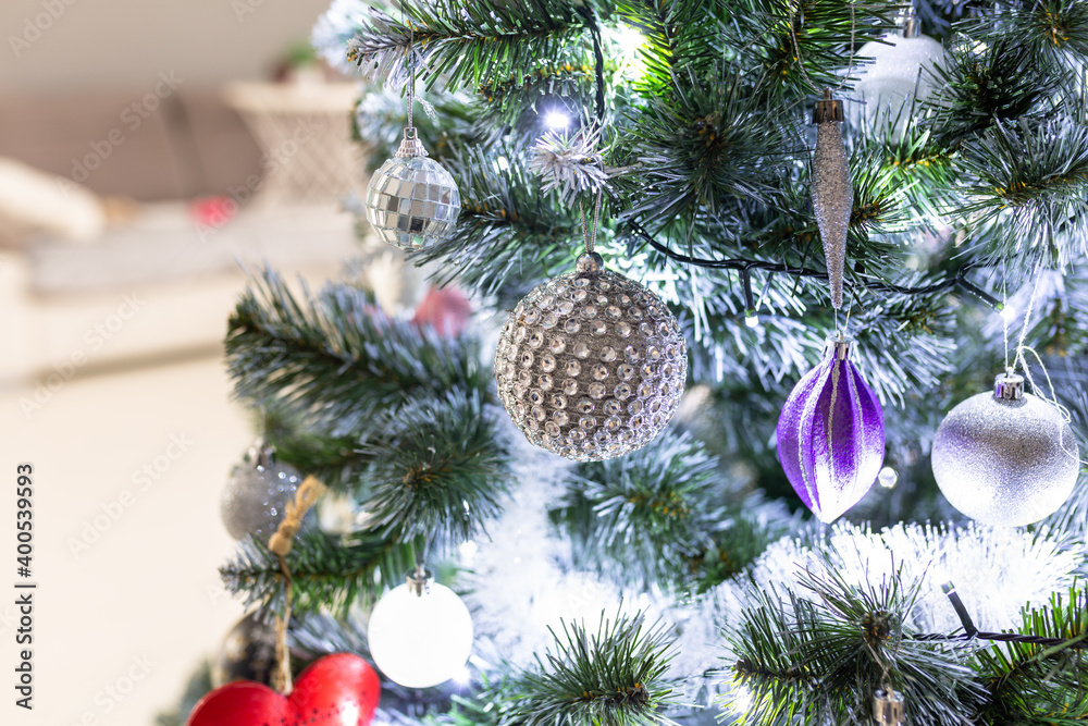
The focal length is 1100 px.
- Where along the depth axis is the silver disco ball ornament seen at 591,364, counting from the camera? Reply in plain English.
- The silver disco ball ornament seen at 591,364 sits about 0.448 m away.
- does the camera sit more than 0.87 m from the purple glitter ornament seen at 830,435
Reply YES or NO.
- NO.
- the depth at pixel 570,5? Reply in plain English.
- Looks like 0.480 m.
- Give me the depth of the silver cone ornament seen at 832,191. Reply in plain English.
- I'd say 0.436 m.
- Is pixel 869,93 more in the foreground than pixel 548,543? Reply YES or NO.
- YES.
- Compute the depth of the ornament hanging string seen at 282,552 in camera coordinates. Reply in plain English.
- The camera is 0.577 m from the ornament hanging string seen at 282,552.
